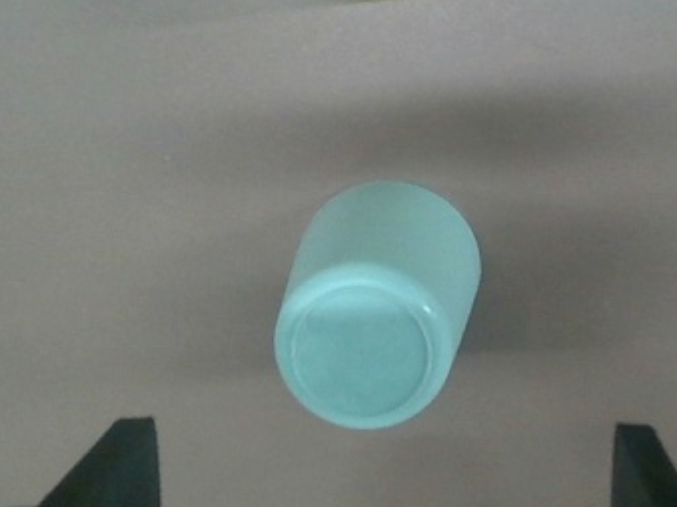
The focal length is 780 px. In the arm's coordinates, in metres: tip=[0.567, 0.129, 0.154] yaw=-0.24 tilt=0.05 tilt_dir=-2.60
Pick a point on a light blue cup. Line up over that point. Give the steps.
Light blue cup: at (384, 278)
Going straight down, the gripper lands at: (416, 317)
Offset right in the picture ≈ -0.010 m
Offset up in the picture ≈ 0.012 m
Picture right, in the arm's axes = (cos(yaw), sin(yaw)) = (cos(-0.24), sin(-0.24)) = (0.971, -0.238)
Picture up, in the arm's axes = (-sin(yaw), cos(yaw)) = (0.238, 0.971)
Move = offset right × picture right + offset up × picture up = -0.010 × (0.971, -0.238) + 0.012 × (0.238, 0.971) = (-0.007, 0.014) m
Goal = tip + move = (0.567, 0.129) + (-0.007, 0.014) = (0.560, 0.143) m
Length of the move = √((-0.007)² + 0.014²) = 0.016 m
Lined up before the move (within 0.02 m)? 0.016 < 0.02, so yes
